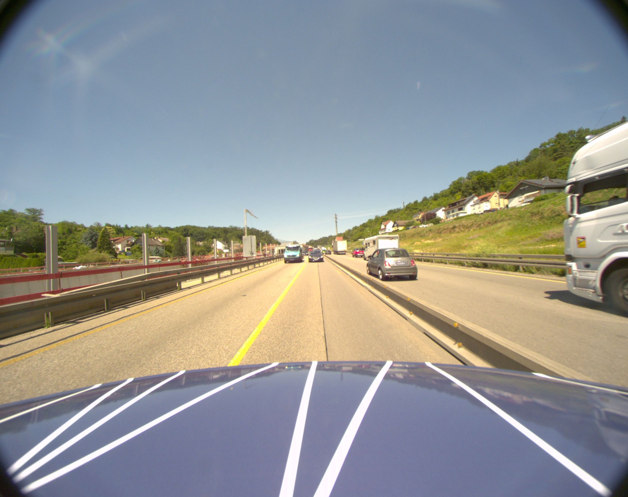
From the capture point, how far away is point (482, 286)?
8.45 meters

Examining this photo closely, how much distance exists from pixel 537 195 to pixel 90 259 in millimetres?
120819

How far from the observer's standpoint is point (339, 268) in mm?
17335

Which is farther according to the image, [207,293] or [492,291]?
[207,293]

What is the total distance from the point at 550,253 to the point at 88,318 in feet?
70.8

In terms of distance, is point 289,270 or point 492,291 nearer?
point 492,291

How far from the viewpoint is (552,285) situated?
8121 millimetres

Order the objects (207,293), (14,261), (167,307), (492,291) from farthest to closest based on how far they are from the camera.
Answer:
(14,261) → (207,293) → (492,291) → (167,307)

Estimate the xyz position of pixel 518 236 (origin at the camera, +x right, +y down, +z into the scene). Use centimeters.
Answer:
(2579, -176, 2802)

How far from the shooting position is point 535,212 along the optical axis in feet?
111

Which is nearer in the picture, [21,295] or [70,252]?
[21,295]

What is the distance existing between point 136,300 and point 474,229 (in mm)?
68818

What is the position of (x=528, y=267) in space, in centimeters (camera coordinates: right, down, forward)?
(980, 77, 1013)

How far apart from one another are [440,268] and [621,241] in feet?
38.8

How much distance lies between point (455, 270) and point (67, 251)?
310 feet

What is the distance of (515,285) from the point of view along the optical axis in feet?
28.2

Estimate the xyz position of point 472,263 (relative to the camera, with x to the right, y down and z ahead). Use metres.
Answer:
(9.82, 0.80, 13.77)

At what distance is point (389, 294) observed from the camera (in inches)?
219

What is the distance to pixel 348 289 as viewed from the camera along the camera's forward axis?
8987 millimetres

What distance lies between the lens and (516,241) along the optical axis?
2367cm

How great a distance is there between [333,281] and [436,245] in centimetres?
3866

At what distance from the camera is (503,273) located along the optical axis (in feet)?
37.5

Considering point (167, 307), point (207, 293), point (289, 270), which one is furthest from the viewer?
point (289, 270)
